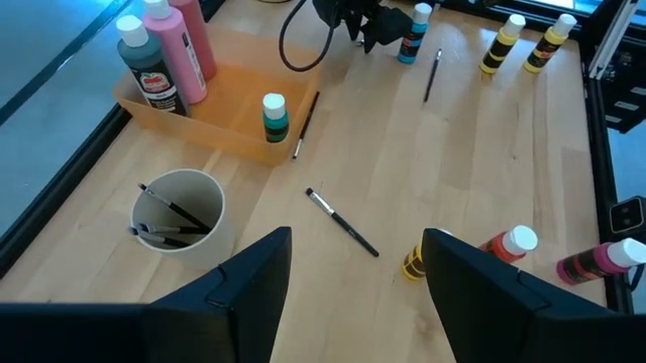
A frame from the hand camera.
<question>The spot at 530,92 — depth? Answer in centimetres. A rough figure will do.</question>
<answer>59 cm</answer>
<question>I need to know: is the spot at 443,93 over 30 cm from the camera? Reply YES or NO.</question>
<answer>YES</answer>
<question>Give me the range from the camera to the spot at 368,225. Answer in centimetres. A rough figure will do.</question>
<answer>44 cm</answer>
